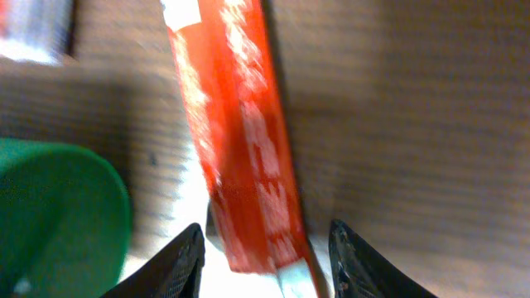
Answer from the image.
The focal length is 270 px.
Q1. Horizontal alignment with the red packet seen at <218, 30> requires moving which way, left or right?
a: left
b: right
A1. a

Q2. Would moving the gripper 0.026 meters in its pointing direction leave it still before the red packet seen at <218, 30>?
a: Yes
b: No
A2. b

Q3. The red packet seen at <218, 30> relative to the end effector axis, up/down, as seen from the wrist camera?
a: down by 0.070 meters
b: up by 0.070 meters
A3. b

